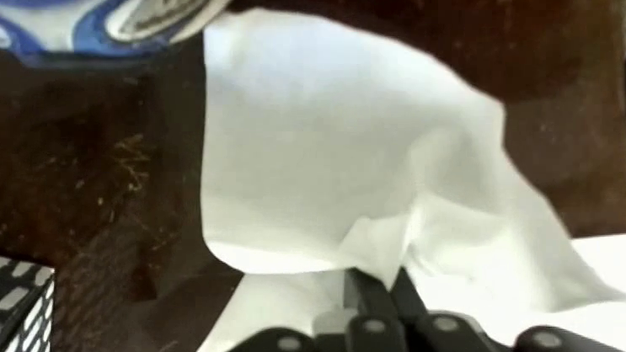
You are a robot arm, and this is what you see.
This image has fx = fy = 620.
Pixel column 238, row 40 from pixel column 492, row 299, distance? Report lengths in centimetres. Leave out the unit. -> 9.5
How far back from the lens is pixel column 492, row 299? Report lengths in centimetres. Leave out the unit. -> 16.6
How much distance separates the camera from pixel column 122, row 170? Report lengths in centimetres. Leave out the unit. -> 17.6
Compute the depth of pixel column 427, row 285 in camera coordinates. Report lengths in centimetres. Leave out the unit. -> 16.2
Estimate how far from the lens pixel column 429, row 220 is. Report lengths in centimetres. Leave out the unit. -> 15.9
